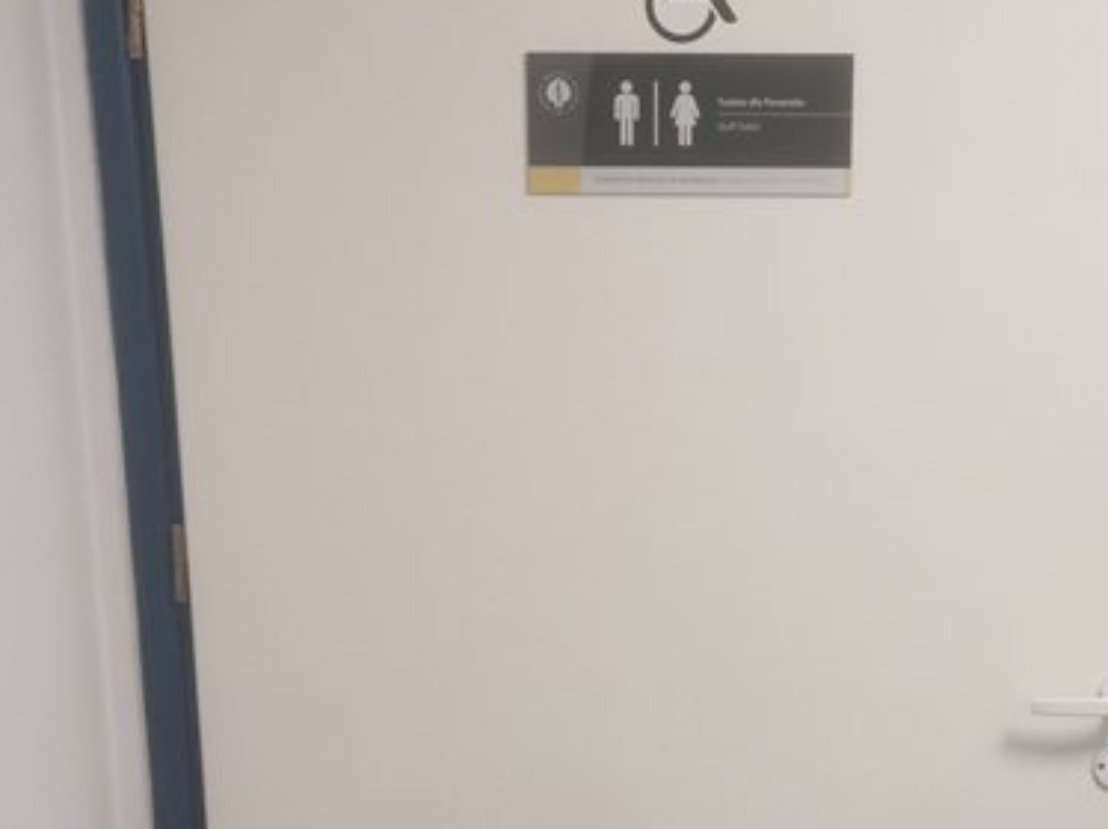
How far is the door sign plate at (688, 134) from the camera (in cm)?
180.3
